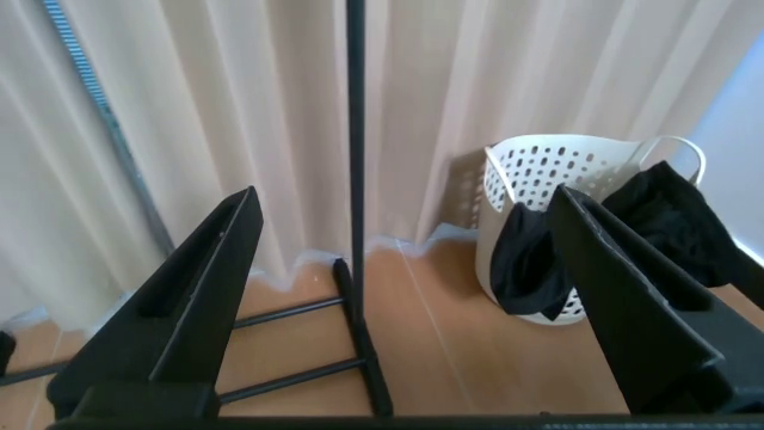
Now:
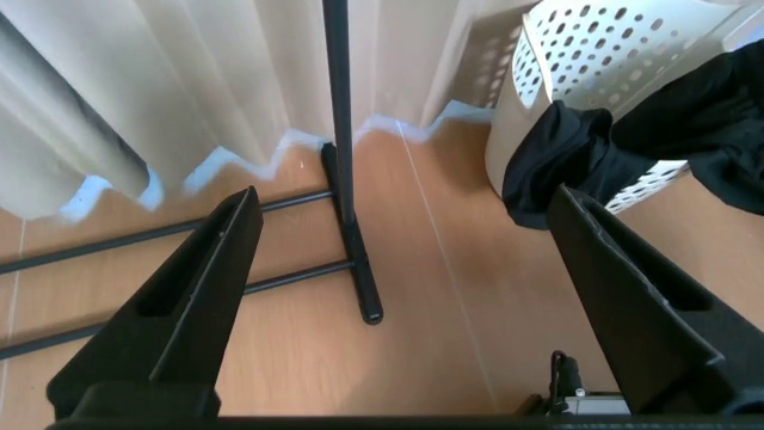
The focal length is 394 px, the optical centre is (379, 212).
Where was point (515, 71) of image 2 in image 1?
[487, 193]
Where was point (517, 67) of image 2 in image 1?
[487, 189]
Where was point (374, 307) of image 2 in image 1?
[384, 403]
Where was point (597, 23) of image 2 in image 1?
[546, 158]
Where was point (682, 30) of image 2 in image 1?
[608, 160]
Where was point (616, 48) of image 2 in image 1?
[565, 176]
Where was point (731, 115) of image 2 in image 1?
[654, 210]
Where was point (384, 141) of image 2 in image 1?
[386, 257]
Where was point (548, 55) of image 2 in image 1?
[514, 183]
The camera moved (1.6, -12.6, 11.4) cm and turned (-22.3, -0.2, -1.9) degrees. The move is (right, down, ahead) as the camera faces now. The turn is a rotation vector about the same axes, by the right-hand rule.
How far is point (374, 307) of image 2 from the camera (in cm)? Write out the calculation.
Same point in image 1: (384, 403)
Lens distortion: small
Without the rotation = (384, 403) rotated by (22.3, 0.2, 1.9) degrees = (382, 237)
Parallax in y = 237 - 307 = -70 px
Pixels from centre = 237 - 212 = 25 px
Depth = (focal length · move down - pixels from centre · move ahead) / parallax = (394 · (-12.6) - 25 · 11.4) / (-70) = (-4964.4 - 285) / (-70) = -5249.4 / (-70) = 75.0 cm
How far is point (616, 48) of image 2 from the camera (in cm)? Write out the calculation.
Same point in image 1: (565, 176)
Lens distortion: small
Without the rotation = (565, 176) rotated by (22.3, 0.2, 1.9) degrees = (593, 14)
Parallax in y = 14 - 48 = -34 px
Pixels from centre = 14 - 212 = -198 px
Depth = (focal length · move down - pixels from centre · move ahead) / parallax = (394 · (-12.6) - (-198) · 11.4) / (-34) = (-4964.4 - (-2257.2)) / (-34) = -2707.2 / (-34) = 79.6 cm
